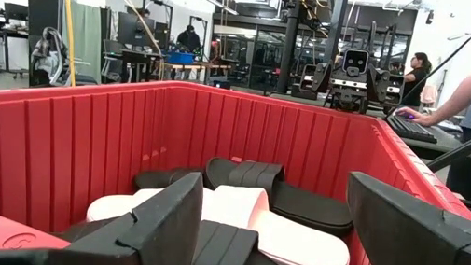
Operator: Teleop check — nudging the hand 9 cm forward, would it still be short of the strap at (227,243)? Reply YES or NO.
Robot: YES
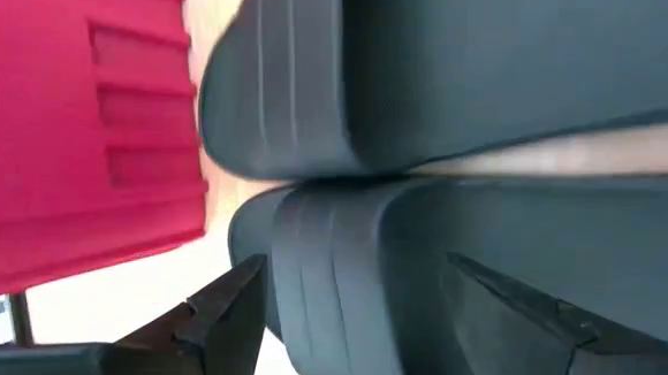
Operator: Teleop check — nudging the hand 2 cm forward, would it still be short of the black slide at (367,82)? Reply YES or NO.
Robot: YES
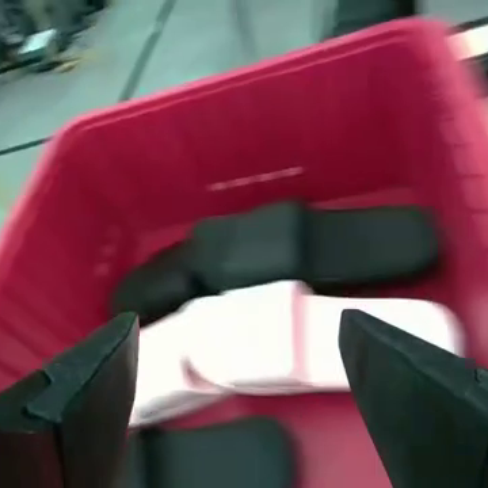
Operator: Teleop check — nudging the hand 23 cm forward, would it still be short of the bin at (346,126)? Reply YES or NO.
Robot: YES
